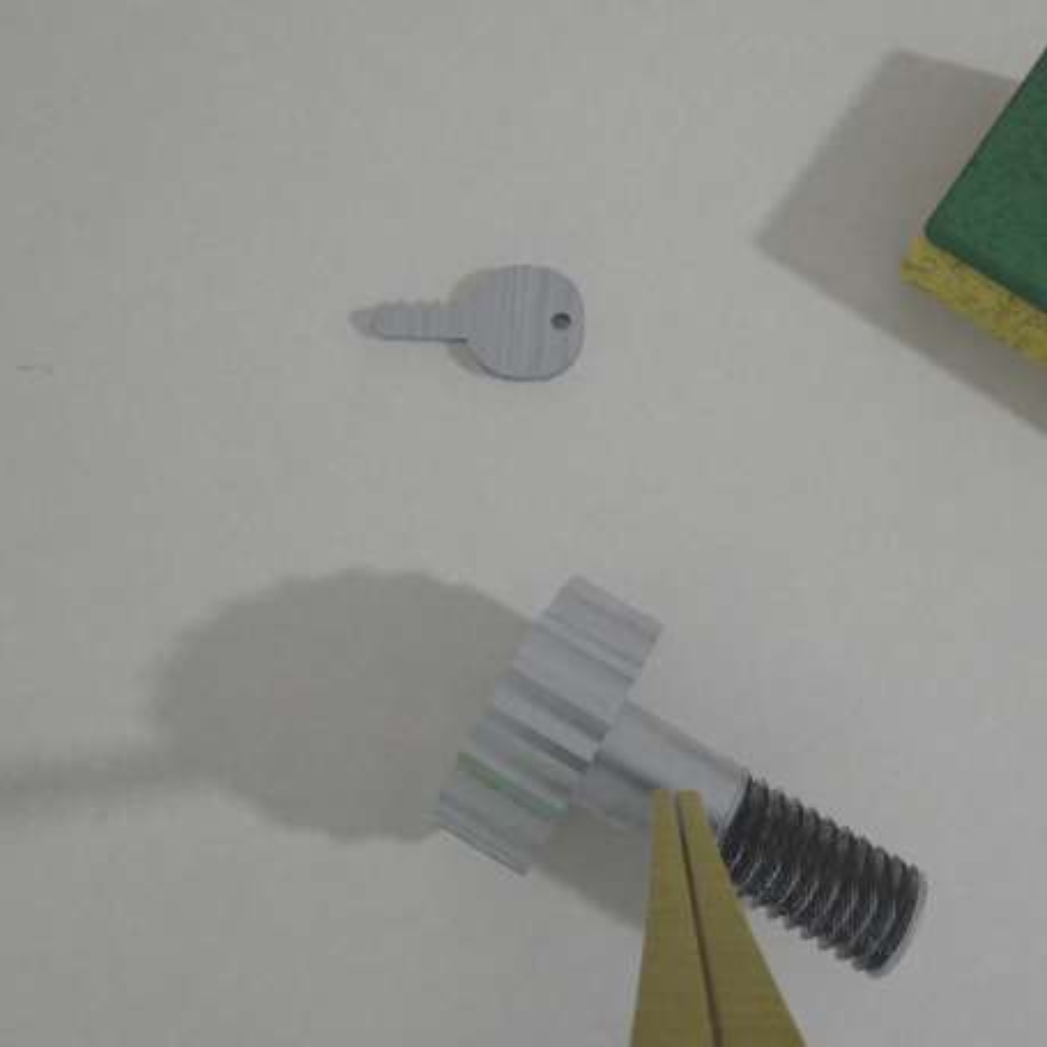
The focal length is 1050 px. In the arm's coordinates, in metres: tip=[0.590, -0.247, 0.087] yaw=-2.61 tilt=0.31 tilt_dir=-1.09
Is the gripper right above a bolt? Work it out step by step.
Bolt: pixel (643, 755)
Going straight down, the gripper lands at: (665, 803)
Error right in the picture ≈ -0.003 m
Error up in the picture ≈ 0.008 m
Picture right, in the arm's axes = (cos(yaw), sin(yaw)) = (cos(-2.61), sin(-2.61)) = (-0.862, -0.507)
Picture up, in the arm's axes = (-sin(yaw), cos(yaw)) = (0.507, -0.862)
Move = error right × picture right + error up × picture up = -0.003 × (-0.862, -0.507) + 0.008 × (0.507, -0.862) = (0.007, -0.005) m
New position = tip + move = (0.590, -0.247) + (0.007, -0.005) = (0.597, -0.252) m
Length of the move = √(0.007² + (-0.005)²) = 0.009 m
Lined up (within 0.02 m)? 0.009 < 0.02, so yes
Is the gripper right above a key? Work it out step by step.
Key: pixel (500, 323)
Going straight down, the gripper lands at: (665, 803)
Error right in the picture ≈ -0.031 m
Error up in the picture ≈ 0.094 m
Picture right, in the arm's axes = (cos(yaw), sin(yaw)) = (cos(-2.61), sin(-2.61)) = (-0.862, -0.507)
Picture up, in the arm's axes = (-sin(yaw), cos(yaw)) = (0.507, -0.862)
Move = error right × picture right + error up × picture up = -0.031 × (-0.862, -0.507) + 0.094 × (0.507, -0.862) = (0.074, -0.065) m
New position = tip + move = (0.590, -0.247) + (0.074, -0.065) = (0.664, -0.312) m
Length of the move = √(0.074² + (-0.065)²) = 0.098 m
Lined up (within 0.02 m)? 0.098 ≥ 0.02, so no
